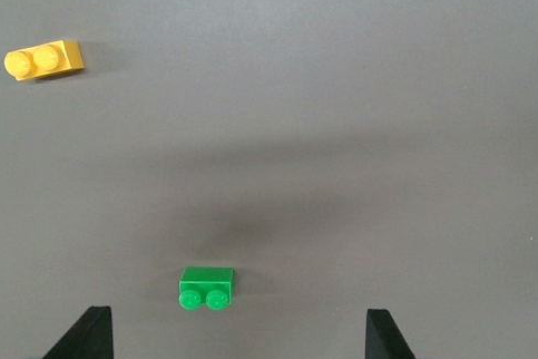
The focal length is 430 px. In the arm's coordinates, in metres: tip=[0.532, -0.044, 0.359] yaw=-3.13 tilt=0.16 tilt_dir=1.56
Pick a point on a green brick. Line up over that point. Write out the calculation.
Green brick: at (206, 287)
Where the gripper would land: (260, 129)
Offset right in the picture ≈ -0.070 m
Offset up in the picture ≈ -0.188 m
Picture right, in the arm's axes = (cos(yaw), sin(yaw)) = (cos(-3.13), sin(-3.13)) = (-1.000, -0.012)
Picture up, in the arm's axes = (-sin(yaw), cos(yaw)) = (0.012, -1.000)
Move = offset right · picture right + offset up · picture up = -0.070 · (-1.000, -0.012) + (-0.188) · (0.012, -1.000) = (0.068, 0.189) m
New position = tip + move = (0.532, -0.044) + (0.068, 0.189) = (0.600, 0.145) m
Length of the move = √(0.068² + 0.189²) = 0.201 m
Lined up before the move (within 0.02 m)? 0.201 ≥ 0.02, so no
